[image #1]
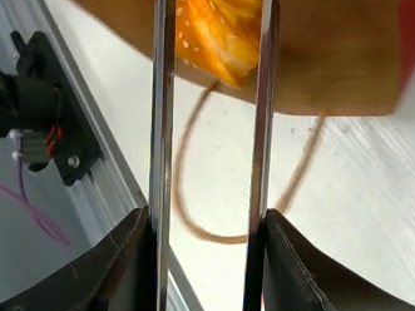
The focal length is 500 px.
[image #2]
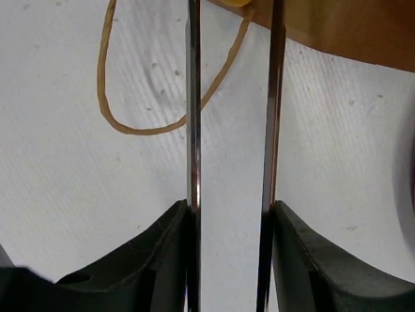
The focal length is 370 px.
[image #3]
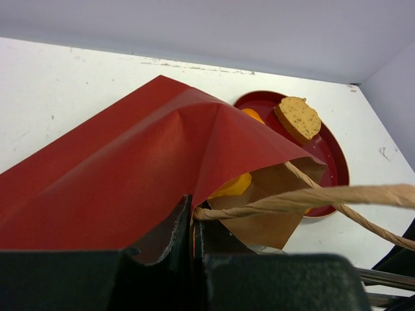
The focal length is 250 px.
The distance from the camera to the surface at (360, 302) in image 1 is 0.08 m.
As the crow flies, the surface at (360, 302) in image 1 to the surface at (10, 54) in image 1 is 0.68 m.
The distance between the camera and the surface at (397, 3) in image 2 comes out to 0.17 m.
